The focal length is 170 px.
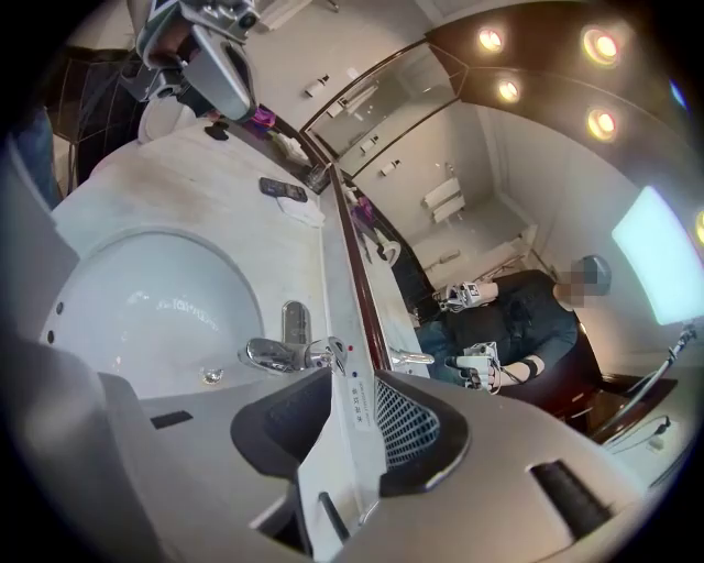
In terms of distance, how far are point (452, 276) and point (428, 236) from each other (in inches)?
21.39

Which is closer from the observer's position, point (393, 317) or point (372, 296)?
point (372, 296)

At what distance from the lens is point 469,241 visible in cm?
152.6

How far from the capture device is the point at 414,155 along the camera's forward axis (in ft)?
3.590

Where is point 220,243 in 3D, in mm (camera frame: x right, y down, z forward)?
(-262, -77, 271)

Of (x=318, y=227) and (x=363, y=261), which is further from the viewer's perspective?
(x=318, y=227)

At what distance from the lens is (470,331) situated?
70.3cm

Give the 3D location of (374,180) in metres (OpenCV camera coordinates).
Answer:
(0.174, -0.849, 1.251)

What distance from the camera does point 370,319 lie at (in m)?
0.317

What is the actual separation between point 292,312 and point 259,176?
48.4 cm

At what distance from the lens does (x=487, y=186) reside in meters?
1.324

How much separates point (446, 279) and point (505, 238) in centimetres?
76.4

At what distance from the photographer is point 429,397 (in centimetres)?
6.3

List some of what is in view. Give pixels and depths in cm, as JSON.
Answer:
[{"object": "faucet", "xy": [279, 353], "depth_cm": 18.6}]

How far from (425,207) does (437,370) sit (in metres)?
1.439

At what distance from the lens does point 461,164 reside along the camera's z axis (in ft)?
3.789

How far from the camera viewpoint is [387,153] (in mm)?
1077

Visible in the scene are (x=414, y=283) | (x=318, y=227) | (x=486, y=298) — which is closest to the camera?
(x=318, y=227)
